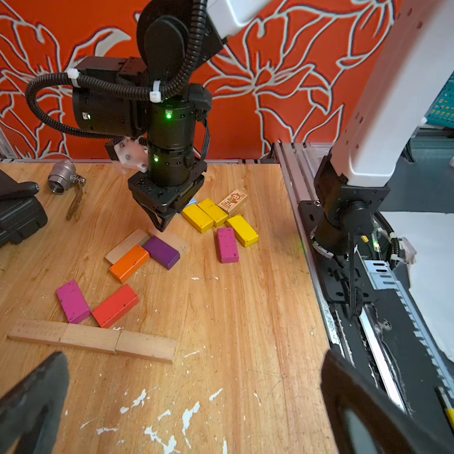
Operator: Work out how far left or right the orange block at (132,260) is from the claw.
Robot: Left by 9.9 centimeters
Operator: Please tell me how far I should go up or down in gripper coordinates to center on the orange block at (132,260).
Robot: Down by 15.7 centimeters
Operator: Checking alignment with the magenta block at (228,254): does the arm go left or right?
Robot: Right
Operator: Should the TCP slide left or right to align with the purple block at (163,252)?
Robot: Left
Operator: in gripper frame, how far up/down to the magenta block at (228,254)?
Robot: Down by 14.9 centimeters
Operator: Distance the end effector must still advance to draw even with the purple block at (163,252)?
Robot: Around 29.2 centimeters
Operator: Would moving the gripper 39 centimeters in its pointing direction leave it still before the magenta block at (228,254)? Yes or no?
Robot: No
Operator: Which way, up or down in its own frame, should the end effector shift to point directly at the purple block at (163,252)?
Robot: Down
